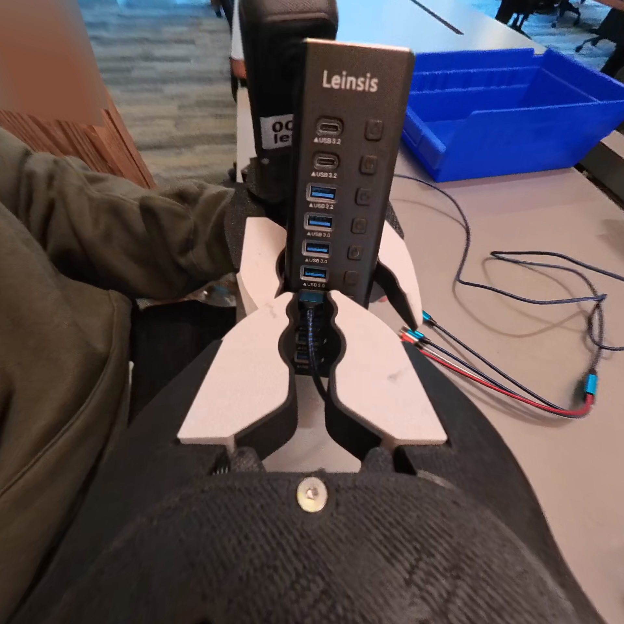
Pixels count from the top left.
Order pixel (412, 40) and pixel (325, 124) by distance to the camera: which is closest?
Answer: Should be pixel (325, 124).
Using depth, how far is pixel (220, 139) from pixel (412, 40)?
Answer: Around 62.7 inches.
What's the z-distance of pixel (385, 87) from the camera?
Answer: Approximately 4.2 inches.
Give me the depth of pixel (350, 269).
Answer: The camera is 5.5 inches from pixel (350, 269).
